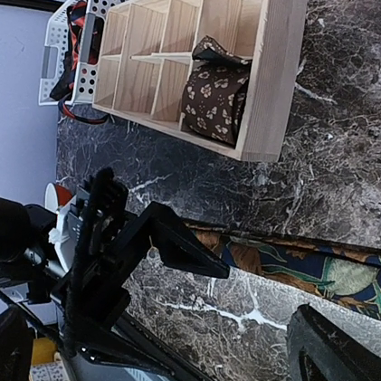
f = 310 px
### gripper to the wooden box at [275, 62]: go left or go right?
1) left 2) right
2

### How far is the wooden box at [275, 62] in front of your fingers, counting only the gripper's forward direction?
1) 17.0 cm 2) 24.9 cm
1

